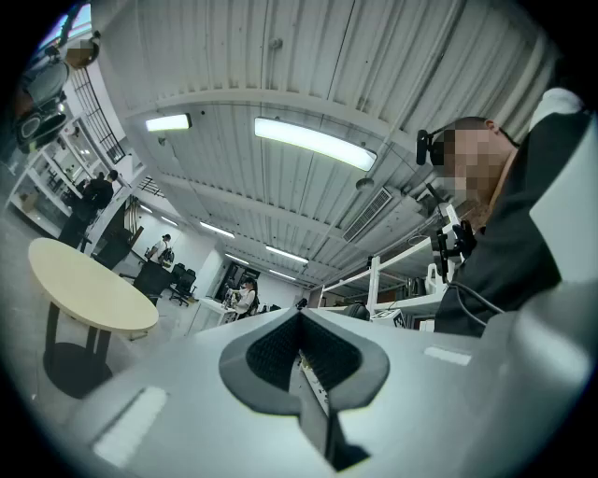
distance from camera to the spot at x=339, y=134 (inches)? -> 52.2 in
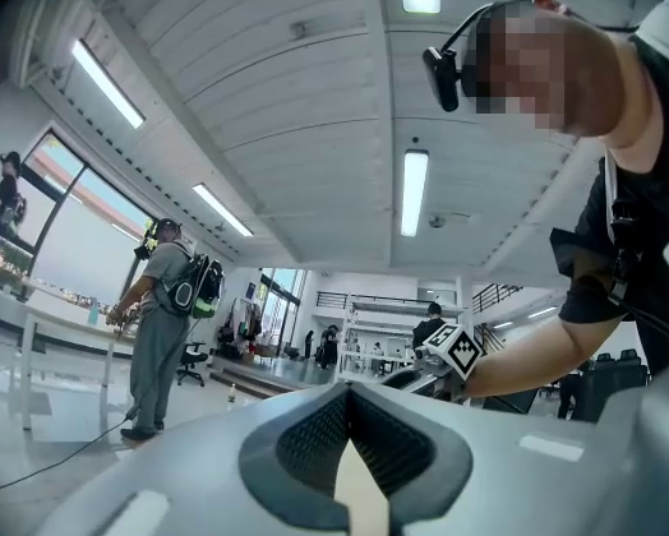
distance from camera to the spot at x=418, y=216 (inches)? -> 79.7 in
